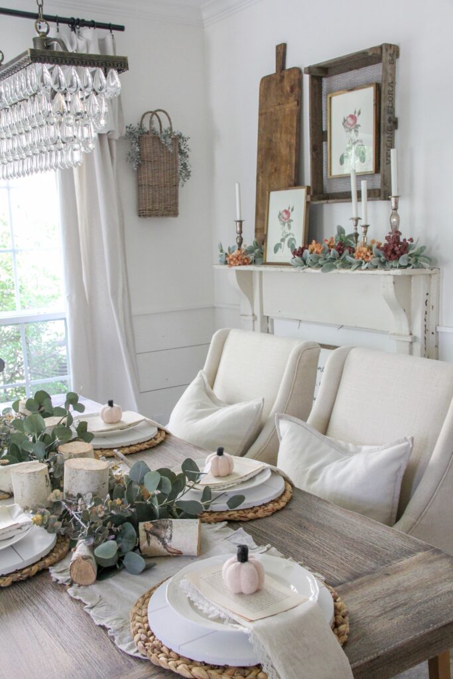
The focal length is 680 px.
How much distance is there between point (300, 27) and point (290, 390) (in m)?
2.03

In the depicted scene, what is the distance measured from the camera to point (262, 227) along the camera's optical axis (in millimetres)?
3762

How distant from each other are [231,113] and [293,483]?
285cm

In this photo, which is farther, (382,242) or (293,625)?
(382,242)

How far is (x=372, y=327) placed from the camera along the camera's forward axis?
3.10 metres

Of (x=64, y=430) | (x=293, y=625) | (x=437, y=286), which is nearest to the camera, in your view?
(x=293, y=625)

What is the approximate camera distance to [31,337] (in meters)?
3.88

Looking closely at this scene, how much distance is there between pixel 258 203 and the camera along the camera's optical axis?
12.4 feet

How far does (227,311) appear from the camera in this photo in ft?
14.3

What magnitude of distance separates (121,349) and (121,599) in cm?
278

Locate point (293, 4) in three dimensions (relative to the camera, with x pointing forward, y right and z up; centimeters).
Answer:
(349, 34, 171)

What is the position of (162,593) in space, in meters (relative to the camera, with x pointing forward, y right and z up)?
(1.17, -0.11, -0.44)

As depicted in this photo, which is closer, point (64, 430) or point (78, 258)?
point (64, 430)

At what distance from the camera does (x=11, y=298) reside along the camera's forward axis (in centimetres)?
387

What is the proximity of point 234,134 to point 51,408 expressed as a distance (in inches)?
100

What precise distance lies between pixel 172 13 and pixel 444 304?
97.6 inches

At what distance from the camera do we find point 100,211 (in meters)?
3.82

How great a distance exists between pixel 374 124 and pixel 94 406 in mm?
1701

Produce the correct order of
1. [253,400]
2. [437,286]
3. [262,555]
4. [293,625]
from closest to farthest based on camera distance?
[293,625] → [262,555] → [253,400] → [437,286]

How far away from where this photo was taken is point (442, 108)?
9.15 ft

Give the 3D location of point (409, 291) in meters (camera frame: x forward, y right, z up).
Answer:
(2.90, 0.78, 0.20)

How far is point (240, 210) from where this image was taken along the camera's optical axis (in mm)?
3699

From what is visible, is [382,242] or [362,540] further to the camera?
[382,242]
